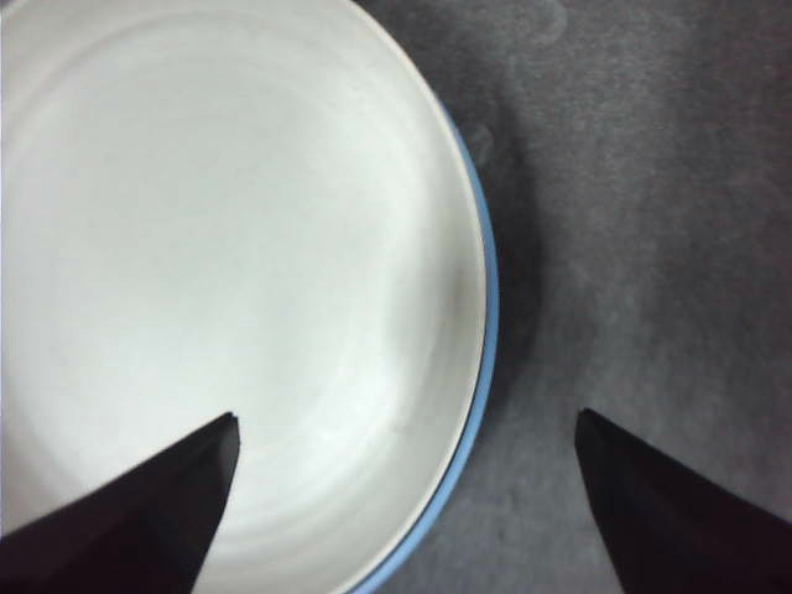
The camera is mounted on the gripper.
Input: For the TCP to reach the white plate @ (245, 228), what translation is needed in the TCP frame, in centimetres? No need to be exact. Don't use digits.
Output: left: six centimetres; up: two centimetres; forward: nine centimetres
